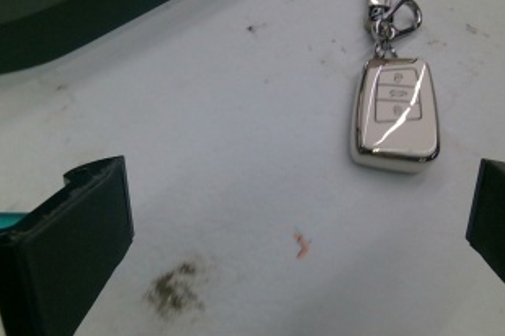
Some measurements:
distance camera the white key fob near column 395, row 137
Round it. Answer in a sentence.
Looking through the camera, the white key fob near column 395, row 137 is about 17 cm away.

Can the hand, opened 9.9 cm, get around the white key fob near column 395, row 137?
Yes

